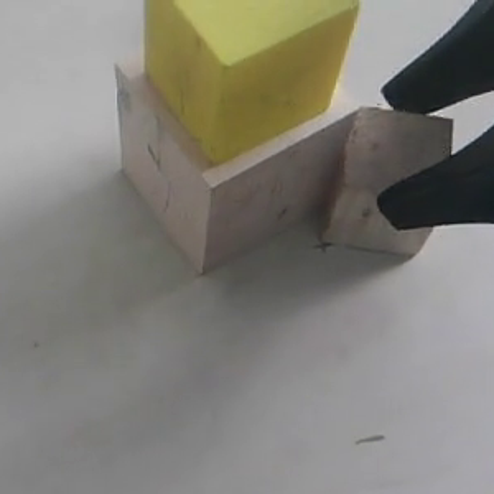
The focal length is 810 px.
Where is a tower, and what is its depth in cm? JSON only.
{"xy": [231, 117], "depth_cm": 32.3}
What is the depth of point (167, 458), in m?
0.38
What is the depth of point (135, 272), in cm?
41.8
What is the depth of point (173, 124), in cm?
35.7
